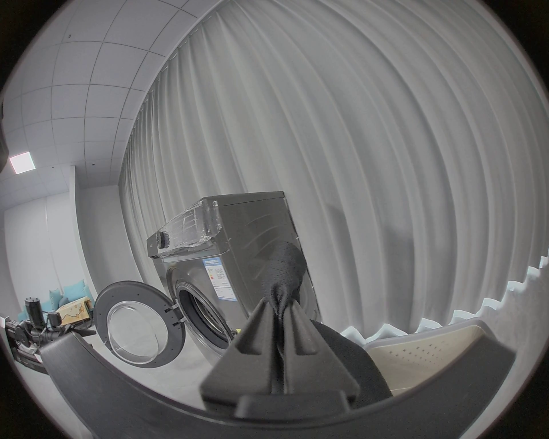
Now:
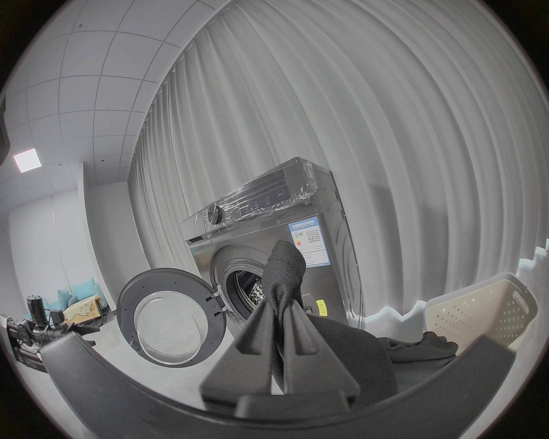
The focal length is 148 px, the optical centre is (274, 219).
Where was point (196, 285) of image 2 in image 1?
[155, 297]
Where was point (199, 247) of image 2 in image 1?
[157, 264]
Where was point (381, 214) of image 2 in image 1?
[338, 237]
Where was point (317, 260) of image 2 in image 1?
[227, 295]
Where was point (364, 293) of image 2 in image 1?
[323, 314]
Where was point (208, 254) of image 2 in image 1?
[164, 272]
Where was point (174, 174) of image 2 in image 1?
[155, 185]
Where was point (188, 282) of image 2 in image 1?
[149, 295]
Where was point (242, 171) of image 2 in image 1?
[210, 187]
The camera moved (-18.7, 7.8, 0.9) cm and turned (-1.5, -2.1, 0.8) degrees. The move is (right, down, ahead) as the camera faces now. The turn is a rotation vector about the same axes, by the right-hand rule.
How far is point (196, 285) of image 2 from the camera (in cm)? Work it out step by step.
Same point in image 1: (155, 297)
Lens distortion: too large to triangulate
Depth by eye ~ 50.7 cm
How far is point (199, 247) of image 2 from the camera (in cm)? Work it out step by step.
Same point in image 1: (157, 264)
Lens distortion: too large to triangulate
Depth by eye ~ 54.7 cm
